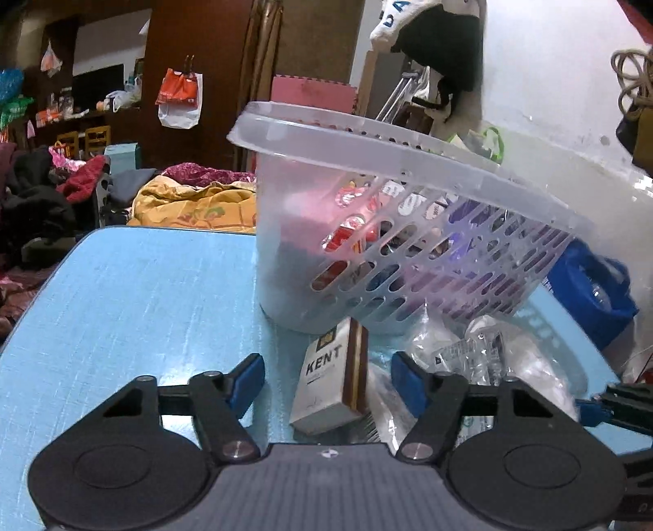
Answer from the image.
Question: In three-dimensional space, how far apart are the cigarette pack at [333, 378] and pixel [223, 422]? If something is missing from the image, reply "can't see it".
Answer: Roughly 6cm

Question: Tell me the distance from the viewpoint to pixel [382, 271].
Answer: Roughly 17cm

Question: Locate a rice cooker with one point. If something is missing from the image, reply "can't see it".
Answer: can't see it

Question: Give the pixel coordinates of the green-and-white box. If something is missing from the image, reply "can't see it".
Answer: can't see it

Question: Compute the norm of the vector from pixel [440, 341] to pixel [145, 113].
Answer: Roughly 250cm

